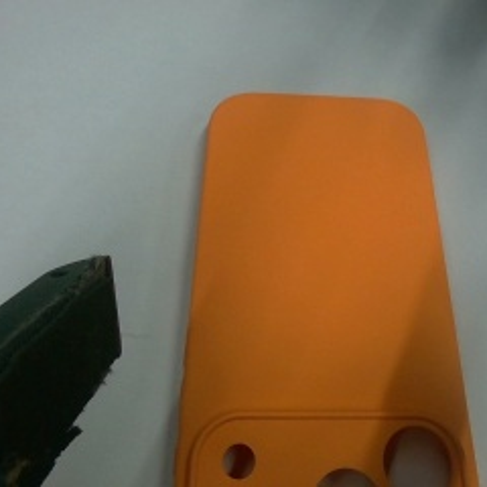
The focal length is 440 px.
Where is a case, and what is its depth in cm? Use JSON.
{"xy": [323, 283], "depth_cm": 12.6}
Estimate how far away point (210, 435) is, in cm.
10.6
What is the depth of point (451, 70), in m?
0.183
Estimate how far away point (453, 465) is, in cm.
10.6
